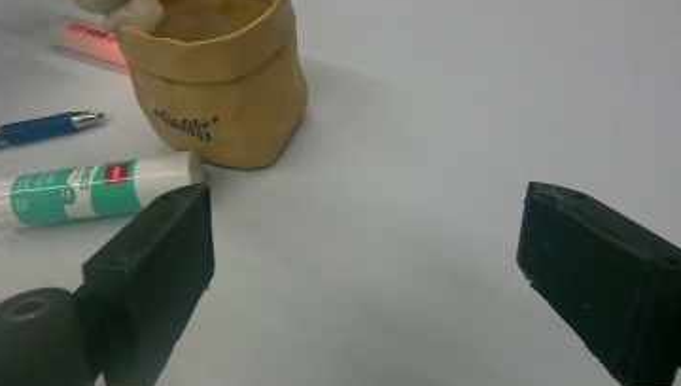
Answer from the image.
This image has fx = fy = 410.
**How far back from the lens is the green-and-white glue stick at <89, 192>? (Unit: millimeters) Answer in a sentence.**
From the viewpoint of this photo, the green-and-white glue stick at <89, 192> is 179 millimeters away.

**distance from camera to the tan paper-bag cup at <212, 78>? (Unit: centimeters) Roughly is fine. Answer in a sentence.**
The tan paper-bag cup at <212, 78> sits 16 centimeters from the camera.

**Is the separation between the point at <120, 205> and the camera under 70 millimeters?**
No.

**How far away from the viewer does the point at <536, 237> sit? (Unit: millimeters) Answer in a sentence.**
The point at <536, 237> appears at a camera distance of 90 millimeters.

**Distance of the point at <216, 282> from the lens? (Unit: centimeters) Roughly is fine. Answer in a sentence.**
The point at <216, 282> lies at roughly 17 centimeters from the camera.

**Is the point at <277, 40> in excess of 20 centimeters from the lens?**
No.

